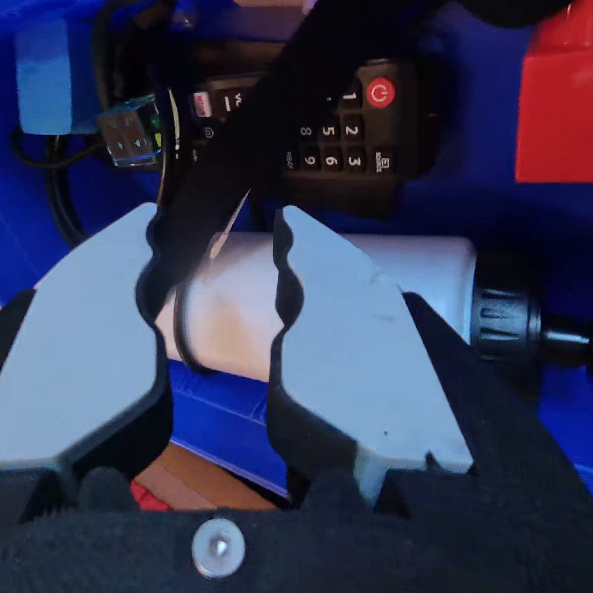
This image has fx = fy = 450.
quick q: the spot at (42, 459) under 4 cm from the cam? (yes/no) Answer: no
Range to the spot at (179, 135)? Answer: 17.1 cm
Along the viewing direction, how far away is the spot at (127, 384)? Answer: 7.1 cm
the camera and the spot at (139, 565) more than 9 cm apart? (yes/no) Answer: no
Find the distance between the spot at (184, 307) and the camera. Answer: 20.0 cm
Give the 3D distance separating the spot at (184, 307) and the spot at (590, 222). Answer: 16.1 cm
